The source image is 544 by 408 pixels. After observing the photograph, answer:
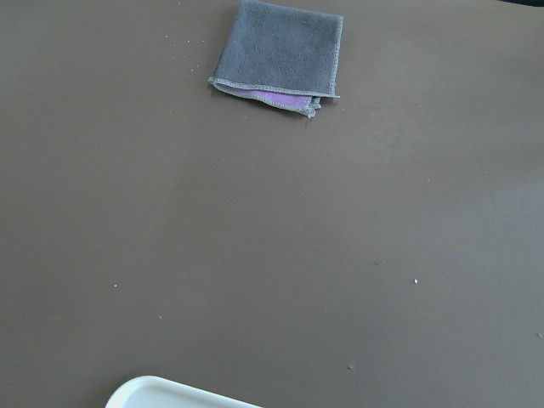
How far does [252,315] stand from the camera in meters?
0.353

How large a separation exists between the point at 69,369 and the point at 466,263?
369 millimetres

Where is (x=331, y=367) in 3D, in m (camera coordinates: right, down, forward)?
(0.051, 0.142, 0.339)

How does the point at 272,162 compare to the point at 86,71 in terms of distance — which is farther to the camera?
the point at 86,71

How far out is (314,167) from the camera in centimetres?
39.9

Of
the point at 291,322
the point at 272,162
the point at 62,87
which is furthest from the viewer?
the point at 62,87

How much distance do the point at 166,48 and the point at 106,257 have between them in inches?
9.53

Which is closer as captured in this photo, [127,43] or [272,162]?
[272,162]

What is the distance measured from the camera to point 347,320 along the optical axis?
0.351 meters

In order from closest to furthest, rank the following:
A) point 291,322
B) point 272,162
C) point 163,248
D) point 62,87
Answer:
point 291,322 → point 163,248 → point 272,162 → point 62,87

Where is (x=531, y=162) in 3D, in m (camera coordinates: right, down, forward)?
(0.263, -0.041, 0.398)

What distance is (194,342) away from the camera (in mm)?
346

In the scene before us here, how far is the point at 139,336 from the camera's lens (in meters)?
0.349

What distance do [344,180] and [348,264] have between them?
85 millimetres

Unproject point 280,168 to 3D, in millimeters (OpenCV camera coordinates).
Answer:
(7, -35, 399)

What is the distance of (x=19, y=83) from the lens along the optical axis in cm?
43.6

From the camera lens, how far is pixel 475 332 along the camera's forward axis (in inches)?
13.64

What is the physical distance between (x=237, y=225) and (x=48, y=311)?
0.616 ft

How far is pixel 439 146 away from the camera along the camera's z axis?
1.329ft

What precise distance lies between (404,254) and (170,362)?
0.762ft

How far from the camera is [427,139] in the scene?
408 mm

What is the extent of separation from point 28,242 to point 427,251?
0.381 m

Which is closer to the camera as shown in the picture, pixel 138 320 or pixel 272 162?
pixel 138 320
